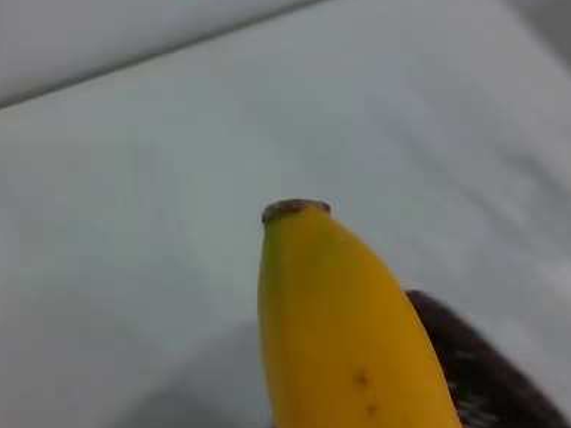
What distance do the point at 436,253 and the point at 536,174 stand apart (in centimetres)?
14.5

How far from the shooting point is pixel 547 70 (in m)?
0.780

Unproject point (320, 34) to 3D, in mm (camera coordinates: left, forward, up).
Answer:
(-24, 649, 126)

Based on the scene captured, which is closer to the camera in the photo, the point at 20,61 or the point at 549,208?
the point at 20,61

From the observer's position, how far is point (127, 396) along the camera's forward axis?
1.366 feet

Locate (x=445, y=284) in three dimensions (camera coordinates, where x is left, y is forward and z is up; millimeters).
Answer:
(-96, 561, -43)

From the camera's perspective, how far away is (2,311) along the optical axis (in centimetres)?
40.8

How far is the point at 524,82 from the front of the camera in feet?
2.451

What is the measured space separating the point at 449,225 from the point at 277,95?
0.139 meters

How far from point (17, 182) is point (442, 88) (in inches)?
13.74

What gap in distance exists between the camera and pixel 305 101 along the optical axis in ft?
1.964

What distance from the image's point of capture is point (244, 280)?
0.490 metres

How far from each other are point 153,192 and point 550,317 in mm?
270

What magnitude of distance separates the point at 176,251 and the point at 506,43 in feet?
1.339

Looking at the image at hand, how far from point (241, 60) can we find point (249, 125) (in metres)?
0.055

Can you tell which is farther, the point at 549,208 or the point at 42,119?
the point at 549,208

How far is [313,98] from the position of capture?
60.5 centimetres

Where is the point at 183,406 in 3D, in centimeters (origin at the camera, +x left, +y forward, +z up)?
(4.8, 42.8, -9.2)

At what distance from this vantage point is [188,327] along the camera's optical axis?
17.93 inches

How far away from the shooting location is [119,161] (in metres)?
0.492
